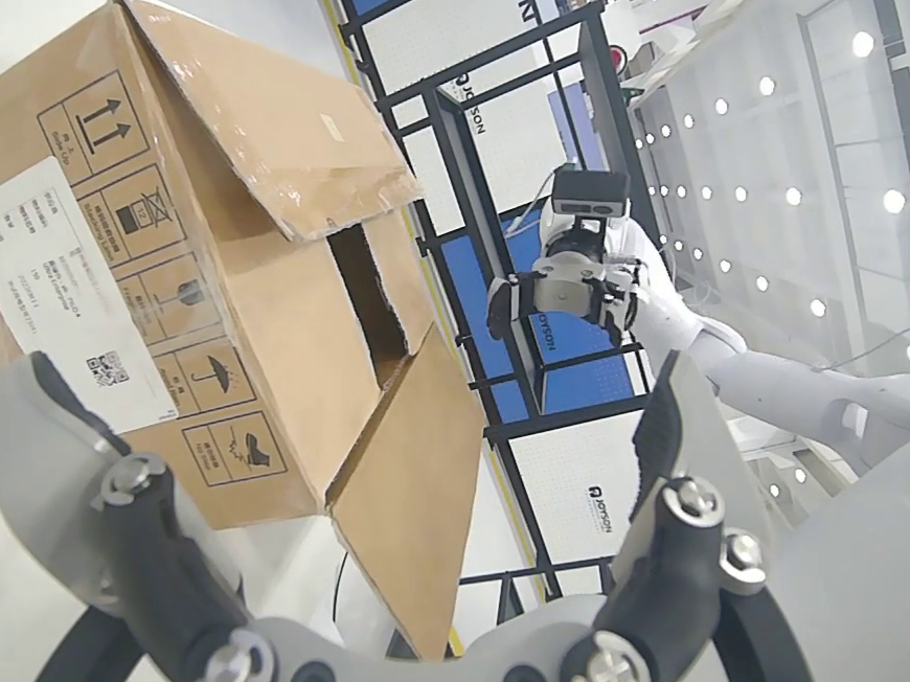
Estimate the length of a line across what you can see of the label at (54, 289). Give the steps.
Actual span ≈ 12.4 cm
Edge pixels: (4, 183), (122, 432)
Apparent span = √((122 − 4)² + (432 − 183)²) = 276 px
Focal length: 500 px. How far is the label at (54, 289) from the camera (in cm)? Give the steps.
Distance = focal length × actual span ÷ apparent span = 500 × 12.4 ÷ 276 = 22.5 cm
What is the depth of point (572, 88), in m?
2.93
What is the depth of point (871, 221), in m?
4.53
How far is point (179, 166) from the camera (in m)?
0.20
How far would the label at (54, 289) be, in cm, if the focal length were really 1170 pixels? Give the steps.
Distance = focal length × actual span ÷ apparent span = 1170 × 12.4 ÷ 276 = 52.6 cm
